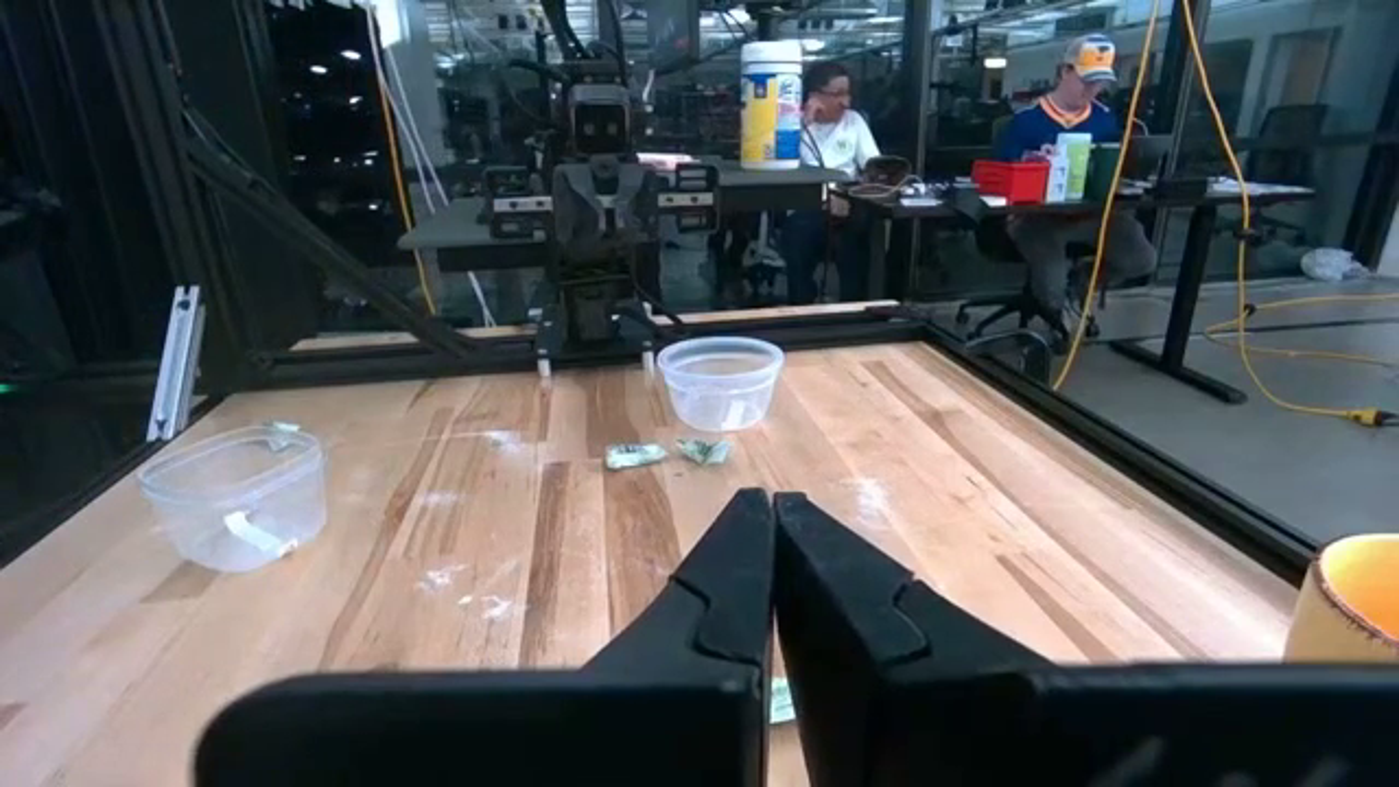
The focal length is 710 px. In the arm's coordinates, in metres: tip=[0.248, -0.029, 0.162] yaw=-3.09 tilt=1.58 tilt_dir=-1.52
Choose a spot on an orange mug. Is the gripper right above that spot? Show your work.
Orange mug: at (1358, 567)
Going straight down, the gripper lands: below the image
Offset right in the image ≈ 0.199 m
Offset up in the image ≈ 0.103 m
Image right, in the arm's axes = (cos(yaw), sin(yaw)) = (cos(-3.09), sin(-3.09)) = (-0.999, -0.052)
Image up, in the arm's axes = (-sin(yaw), cos(yaw)) = (0.052, -0.999)
Move = offset right * image right + offset up * image up = 0.199 * (-0.999, -0.052) + 0.103 * (0.052, -0.999) = (-0.193, -0.113) m
New position = tip + move = (0.248, -0.029) + (-0.193, -0.113) = (0.055, -0.142) m
Length of the move = sqrt((-0.193)^2 + (-0.113)^2) = 0.224 m
Lined up (within 0.02 m)? 0.224 >= 0.02, so no
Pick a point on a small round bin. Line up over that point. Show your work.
Small round bin: at (234, 490)
Going straight down, the gripper lands: below the image
Offset right in the image ≈ -0.283 m
Offset up in the image ≈ 0.252 m
Image right, in the arm's axes = (cos(yaw), sin(yaw)) = (cos(-3.09), sin(-3.09)) = (-0.999, -0.052)
Image up, in the arm's axes = (-sin(yaw), cos(yaw)) = (0.052, -0.999)
Move = offset right * image right + offset up * image up = -0.283 * (-0.999, -0.052) + 0.252 * (0.052, -0.999) = (0.296, -0.237) m
New position = tip + move = (0.248, -0.029) + (0.296, -0.237) = (0.544, -0.266) m
Length of the move = sqrt(0.296^2 + (-0.237)^2) = 0.379 m
Lined up before moving (within 0.02 m)? 0.379 >= 0.02, so no
